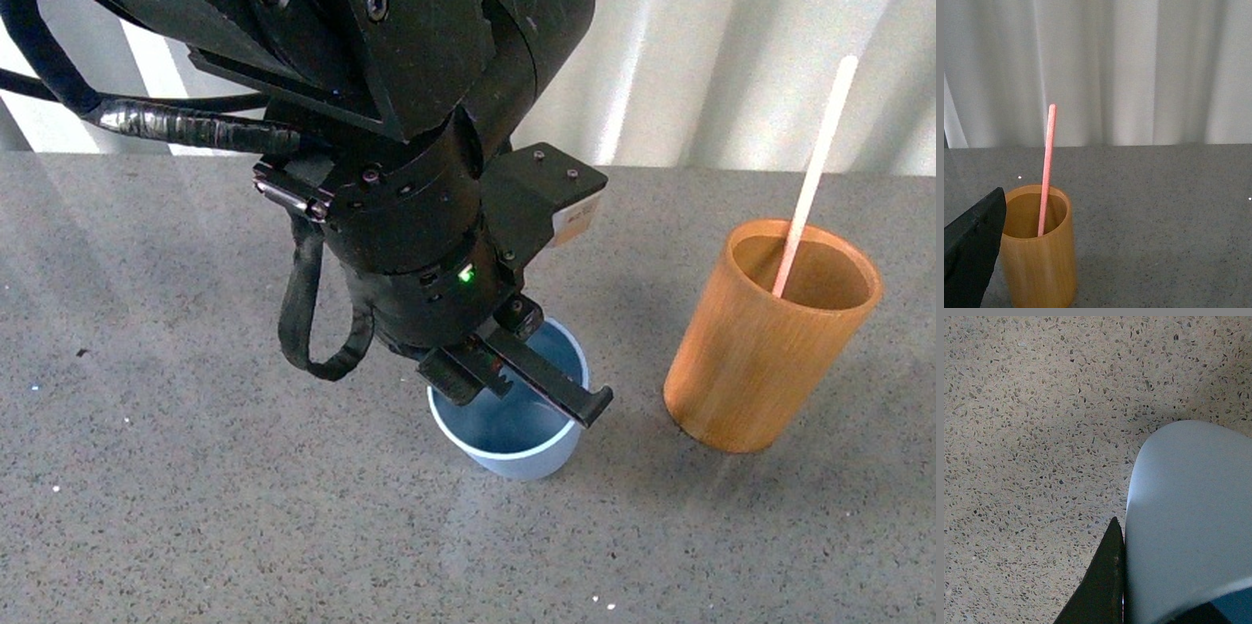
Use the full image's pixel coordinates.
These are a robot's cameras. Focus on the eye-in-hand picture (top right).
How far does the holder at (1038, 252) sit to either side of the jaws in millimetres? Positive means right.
-69

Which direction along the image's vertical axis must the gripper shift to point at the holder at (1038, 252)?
down

